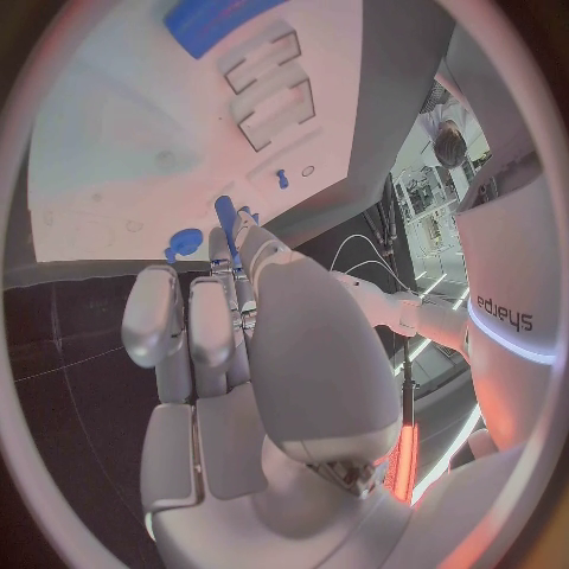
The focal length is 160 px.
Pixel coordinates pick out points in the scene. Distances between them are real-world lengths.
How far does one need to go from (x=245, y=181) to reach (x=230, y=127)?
0.08 meters

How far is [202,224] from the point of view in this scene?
25.1 centimetres

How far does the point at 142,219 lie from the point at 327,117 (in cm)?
25.6

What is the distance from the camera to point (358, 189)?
38.7 centimetres

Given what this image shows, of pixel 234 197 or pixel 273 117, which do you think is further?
pixel 234 197

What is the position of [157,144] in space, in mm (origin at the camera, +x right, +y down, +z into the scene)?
(-106, -98, 94)

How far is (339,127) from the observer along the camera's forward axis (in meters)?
0.16

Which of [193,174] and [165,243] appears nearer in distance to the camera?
[193,174]

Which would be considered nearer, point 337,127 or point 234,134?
point 234,134

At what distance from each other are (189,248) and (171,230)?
4.4cm

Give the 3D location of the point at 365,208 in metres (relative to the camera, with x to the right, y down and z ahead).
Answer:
(0.377, -0.264, 0.605)

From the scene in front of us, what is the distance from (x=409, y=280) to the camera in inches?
45.06

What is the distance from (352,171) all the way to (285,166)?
178 millimetres

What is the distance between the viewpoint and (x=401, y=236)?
1.12 m

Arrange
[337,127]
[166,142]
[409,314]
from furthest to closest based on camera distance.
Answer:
[409,314] → [337,127] → [166,142]

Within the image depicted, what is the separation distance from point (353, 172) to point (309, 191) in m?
0.11

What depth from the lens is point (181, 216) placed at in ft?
0.67

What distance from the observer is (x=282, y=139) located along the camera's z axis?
0.511 ft

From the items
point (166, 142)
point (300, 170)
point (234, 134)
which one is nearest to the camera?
point (166, 142)

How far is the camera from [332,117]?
14.6cm

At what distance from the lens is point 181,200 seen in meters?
0.18

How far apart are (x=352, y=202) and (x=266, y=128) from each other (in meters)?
0.45

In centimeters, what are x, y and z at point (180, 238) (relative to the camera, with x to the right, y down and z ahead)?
(-16.5, -6.1, 23.5)
